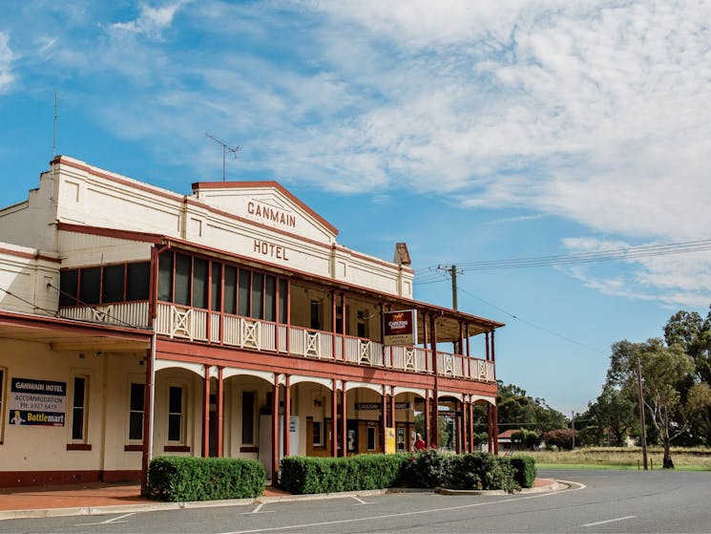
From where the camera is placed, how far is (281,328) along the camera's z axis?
25297 mm

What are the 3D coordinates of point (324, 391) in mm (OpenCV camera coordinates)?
(-1188, 4826, 32031)

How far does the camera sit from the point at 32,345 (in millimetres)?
20969

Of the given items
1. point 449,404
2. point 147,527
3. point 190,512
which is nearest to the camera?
point 147,527

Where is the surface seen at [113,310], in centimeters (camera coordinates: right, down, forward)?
(-621, 112, 2108)

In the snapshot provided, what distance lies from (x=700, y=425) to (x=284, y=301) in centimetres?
6343

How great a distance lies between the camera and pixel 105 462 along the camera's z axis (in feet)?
73.1

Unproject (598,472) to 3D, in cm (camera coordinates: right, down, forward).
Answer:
(1294, 1091, 4378)

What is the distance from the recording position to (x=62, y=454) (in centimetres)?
2128

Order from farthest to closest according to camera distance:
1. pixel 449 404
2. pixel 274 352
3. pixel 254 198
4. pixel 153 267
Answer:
pixel 449 404, pixel 254 198, pixel 274 352, pixel 153 267

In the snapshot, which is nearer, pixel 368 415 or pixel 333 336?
pixel 333 336

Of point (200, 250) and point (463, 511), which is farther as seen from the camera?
point (200, 250)

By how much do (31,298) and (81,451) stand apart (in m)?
4.30

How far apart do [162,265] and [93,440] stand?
5241 mm

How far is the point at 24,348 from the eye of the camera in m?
20.7

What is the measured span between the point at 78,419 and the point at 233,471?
513 cm

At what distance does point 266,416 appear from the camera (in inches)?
1109

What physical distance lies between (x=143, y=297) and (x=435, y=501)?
350 inches

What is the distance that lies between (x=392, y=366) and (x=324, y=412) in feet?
12.3

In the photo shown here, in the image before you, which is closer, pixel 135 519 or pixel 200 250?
pixel 135 519

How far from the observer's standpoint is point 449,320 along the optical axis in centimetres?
3534

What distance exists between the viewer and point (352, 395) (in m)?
34.4

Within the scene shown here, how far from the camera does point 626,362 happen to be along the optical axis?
69688 mm
